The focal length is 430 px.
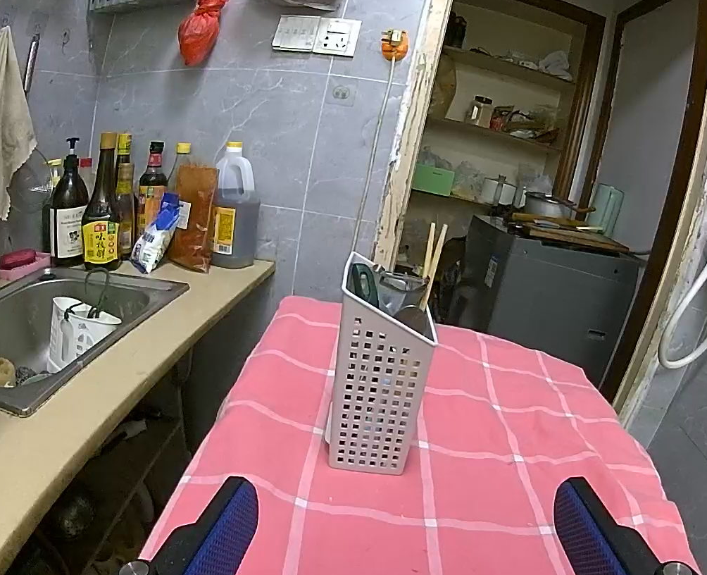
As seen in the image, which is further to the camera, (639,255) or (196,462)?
(639,255)

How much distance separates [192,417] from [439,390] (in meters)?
0.796

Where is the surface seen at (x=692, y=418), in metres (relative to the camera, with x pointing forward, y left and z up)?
(0.787, -0.835, -0.287)

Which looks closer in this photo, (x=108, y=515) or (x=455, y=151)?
(x=108, y=515)

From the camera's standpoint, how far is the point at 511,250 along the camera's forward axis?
1.221 metres

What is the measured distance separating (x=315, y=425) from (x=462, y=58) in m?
2.072

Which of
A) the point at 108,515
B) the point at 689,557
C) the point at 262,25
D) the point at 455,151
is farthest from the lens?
the point at 455,151

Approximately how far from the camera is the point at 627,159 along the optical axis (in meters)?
1.448

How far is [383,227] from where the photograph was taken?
2.951 feet

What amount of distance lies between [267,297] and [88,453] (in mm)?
654

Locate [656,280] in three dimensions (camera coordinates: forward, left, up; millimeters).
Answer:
(910, -765, 51)

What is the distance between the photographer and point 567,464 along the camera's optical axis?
393mm

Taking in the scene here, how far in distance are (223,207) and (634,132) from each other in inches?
61.40

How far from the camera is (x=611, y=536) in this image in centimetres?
6.9

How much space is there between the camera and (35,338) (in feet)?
2.171

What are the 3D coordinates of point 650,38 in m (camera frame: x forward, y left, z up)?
(1.265, -1.155, 1.124)

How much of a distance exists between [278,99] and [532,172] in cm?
152.2

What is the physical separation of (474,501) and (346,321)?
19.5cm

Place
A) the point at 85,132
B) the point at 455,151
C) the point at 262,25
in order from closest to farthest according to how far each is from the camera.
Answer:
1. the point at 262,25
2. the point at 85,132
3. the point at 455,151

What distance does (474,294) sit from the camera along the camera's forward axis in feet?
4.895

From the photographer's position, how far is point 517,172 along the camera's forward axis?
6.670ft

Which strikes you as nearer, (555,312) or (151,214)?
(151,214)

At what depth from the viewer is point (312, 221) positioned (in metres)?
0.905
